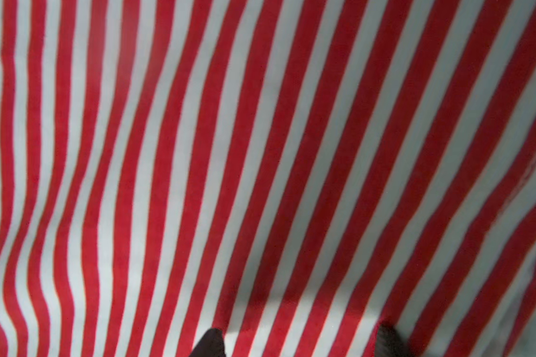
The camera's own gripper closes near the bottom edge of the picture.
- Own-frame vertical end effector shift toward the striped cloth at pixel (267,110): up
